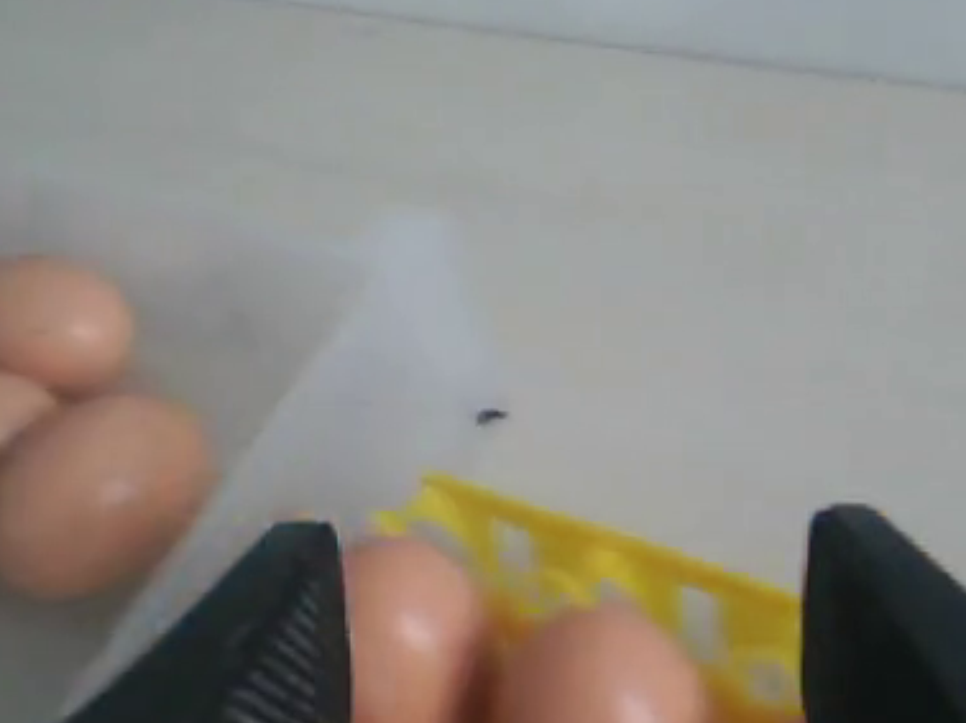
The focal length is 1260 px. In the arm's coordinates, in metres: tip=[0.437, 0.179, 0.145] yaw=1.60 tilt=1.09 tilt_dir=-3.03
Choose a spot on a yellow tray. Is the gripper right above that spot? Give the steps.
Yellow tray: pixel (540, 560)
Spot straight below the gripper: below the image
Gap right in the image ≈ -0.025 m
Gap up in the image ≈ 0.087 m
Image right, in the arm's axes = (cos(yaw), sin(yaw)) = (cos(1.60), sin(1.60)) = (-0.029, 1.000)
Image up, in the arm's axes = (-sin(yaw), cos(yaw)) = (-1.000, -0.029)
Move = gap right * image right + gap up * image up = -0.025 * (-0.029, 1.000) + 0.087 * (-1.000, -0.029) = (-0.086, -0.028) m
New position = tip + move = (0.437, 0.179) + (-0.086, -0.028) = (0.351, 0.151) m
Distance to move = sqrt((-0.086)^2 + (-0.028)^2) = 0.090 m
Lined up (within 0.02 m)? 0.090 >= 0.02, so no
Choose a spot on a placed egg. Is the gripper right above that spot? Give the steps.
Placed egg: pixel (95, 491)
Spot straight below the gripper: below the image
Gap right in the image ≈ -0.129 m
Gap up in the image ≈ 0.104 m
Image right, in the arm's axes = (cos(yaw), sin(yaw)) = (cos(1.60), sin(1.60)) = (-0.029, 1.000)
Image up, in the arm's axes = (-sin(yaw), cos(yaw)) = (-1.000, -0.029)
Move = gap right * image right + gap up * image up = -0.129 * (-0.029, 1.000) + 0.104 * (-1.000, -0.029) = (-0.100, -0.132) m
New position = tip + move = (0.437, 0.179) + (-0.100, -0.132) = (0.337, 0.047) m
Distance to move = sqrt((-0.100)^2 + (-0.132)^2) = 0.166 m
Lined up (within 0.02 m)? 0.166 >= 0.02, so no
